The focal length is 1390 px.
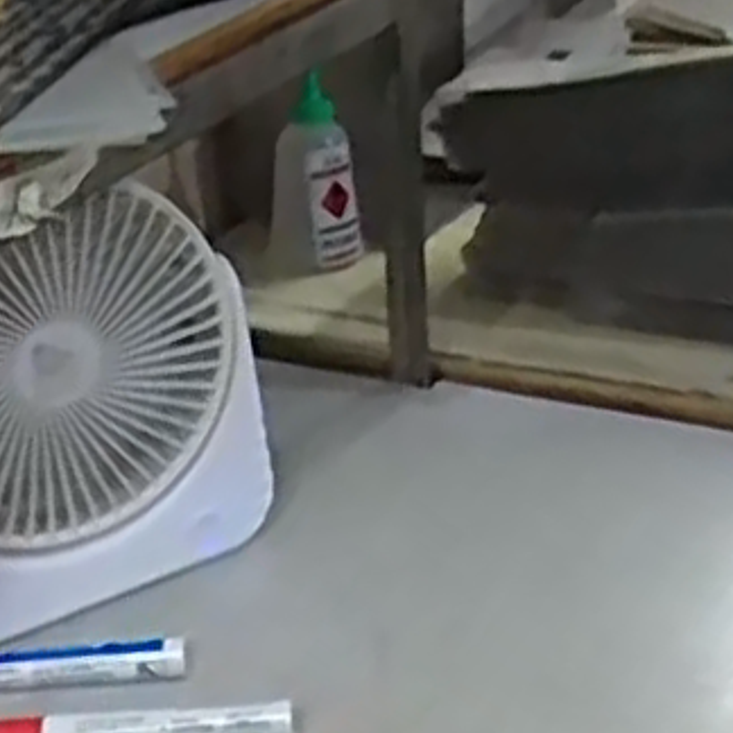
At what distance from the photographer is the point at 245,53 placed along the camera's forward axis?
1.866 feet

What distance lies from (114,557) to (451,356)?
0.309 metres

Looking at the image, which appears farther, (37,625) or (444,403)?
(444,403)

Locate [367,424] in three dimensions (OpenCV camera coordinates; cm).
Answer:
(0.0, 3.2, 77.0)

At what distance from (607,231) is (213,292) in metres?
0.315

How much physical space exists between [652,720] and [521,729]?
0.052m

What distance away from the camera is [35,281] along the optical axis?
0.556m

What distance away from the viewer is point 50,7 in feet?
1.868

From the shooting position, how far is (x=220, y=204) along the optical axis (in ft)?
3.723

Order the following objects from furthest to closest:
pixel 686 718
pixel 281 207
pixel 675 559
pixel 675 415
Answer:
pixel 281 207 > pixel 675 415 > pixel 675 559 > pixel 686 718

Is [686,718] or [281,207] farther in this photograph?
[281,207]

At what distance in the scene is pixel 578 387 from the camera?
82.0 centimetres

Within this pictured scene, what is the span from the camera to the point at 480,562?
2.121 ft

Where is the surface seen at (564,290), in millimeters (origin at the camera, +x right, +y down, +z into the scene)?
(123, -47, 886)

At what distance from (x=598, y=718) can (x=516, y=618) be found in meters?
0.068

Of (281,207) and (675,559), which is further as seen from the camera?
(281,207)

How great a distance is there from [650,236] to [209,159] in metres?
0.405

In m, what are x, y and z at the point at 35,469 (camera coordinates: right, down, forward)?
(-0.145, 0.045, 0.597)

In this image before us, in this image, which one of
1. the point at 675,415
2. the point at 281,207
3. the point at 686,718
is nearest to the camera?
the point at 686,718

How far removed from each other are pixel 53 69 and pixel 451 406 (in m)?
0.365

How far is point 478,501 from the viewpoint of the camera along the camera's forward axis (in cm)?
68.8

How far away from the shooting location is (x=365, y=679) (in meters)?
0.582

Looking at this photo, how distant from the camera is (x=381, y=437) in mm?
750
